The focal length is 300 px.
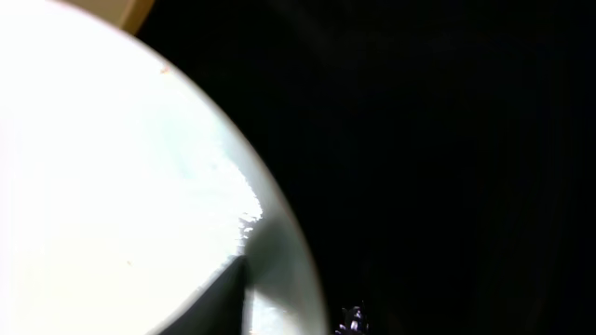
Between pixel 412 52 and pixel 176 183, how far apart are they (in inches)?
3.53

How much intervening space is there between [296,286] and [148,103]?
0.082 meters

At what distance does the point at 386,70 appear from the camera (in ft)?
0.295

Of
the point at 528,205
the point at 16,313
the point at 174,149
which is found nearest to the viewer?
the point at 528,205

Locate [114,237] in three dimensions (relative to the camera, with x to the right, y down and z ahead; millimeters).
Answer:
(-75, 30, 124)

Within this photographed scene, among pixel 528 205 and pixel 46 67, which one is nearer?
pixel 528 205

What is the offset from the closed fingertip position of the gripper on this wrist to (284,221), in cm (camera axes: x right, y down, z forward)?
(-0.3, -1.6, 0.8)

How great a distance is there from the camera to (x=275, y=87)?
0.327 ft

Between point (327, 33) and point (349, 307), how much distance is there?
0.092m

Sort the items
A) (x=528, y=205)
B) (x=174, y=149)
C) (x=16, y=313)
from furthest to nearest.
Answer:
(x=16, y=313) → (x=174, y=149) → (x=528, y=205)

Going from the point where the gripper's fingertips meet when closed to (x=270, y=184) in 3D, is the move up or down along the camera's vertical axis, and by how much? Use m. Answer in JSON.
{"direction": "up", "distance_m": 0.029}

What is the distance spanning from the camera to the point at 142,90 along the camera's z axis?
105 mm

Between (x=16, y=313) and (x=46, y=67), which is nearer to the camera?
(x=46, y=67)

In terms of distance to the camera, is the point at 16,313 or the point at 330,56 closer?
the point at 330,56

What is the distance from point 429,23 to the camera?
0.086m

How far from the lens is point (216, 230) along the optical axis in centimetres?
10.9

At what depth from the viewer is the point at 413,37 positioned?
0.087 meters

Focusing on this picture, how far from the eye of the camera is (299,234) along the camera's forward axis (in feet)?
0.341

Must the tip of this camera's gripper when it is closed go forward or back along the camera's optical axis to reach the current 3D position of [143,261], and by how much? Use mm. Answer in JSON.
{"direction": "forward", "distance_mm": 27}

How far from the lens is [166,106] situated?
0.342 ft

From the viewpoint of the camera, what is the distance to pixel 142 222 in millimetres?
118

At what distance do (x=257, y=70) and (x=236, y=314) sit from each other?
73mm

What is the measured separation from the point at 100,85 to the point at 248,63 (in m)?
0.057

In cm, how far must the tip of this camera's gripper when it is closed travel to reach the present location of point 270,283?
1.6

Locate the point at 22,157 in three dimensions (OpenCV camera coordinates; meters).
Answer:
(-0.117, -0.004, 0.128)

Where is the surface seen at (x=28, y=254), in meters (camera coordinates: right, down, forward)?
(-0.124, 0.041, 0.139)

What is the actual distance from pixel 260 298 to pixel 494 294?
76 mm
